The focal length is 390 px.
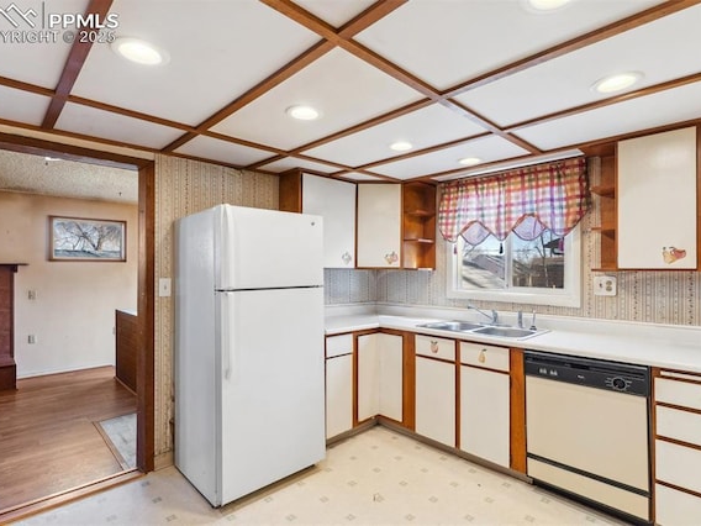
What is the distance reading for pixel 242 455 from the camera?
227cm

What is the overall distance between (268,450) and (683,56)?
2.73 meters

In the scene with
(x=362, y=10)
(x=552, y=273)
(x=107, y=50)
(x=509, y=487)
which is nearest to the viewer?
(x=362, y=10)

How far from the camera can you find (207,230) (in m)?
2.31

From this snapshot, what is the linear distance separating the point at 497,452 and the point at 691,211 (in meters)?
1.82

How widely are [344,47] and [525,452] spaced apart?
8.09 feet

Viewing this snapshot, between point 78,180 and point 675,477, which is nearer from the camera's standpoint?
point 675,477

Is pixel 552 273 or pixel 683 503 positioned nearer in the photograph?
pixel 683 503

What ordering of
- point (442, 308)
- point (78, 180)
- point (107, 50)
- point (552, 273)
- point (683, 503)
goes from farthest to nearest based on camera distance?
point (78, 180)
point (442, 308)
point (552, 273)
point (683, 503)
point (107, 50)

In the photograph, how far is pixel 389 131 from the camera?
227 cm

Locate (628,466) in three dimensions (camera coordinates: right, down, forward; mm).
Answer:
(1458, 1063, 2026)

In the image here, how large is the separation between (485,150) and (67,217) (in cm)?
524

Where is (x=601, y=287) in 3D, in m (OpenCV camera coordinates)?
(1.73, 0.17, 2.67)

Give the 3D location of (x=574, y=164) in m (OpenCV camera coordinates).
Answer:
(1.59, -0.70, 2.75)

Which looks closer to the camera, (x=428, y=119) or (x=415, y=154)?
(x=428, y=119)

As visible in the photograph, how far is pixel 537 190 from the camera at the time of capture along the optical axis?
295cm

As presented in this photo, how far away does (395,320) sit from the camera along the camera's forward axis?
3.45m

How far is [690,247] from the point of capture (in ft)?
6.87

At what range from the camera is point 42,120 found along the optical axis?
212cm

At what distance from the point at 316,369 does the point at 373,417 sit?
3.16 feet

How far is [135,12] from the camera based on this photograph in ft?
4.03

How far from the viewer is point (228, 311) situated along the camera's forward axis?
86.5 inches

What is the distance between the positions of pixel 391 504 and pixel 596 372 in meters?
1.37
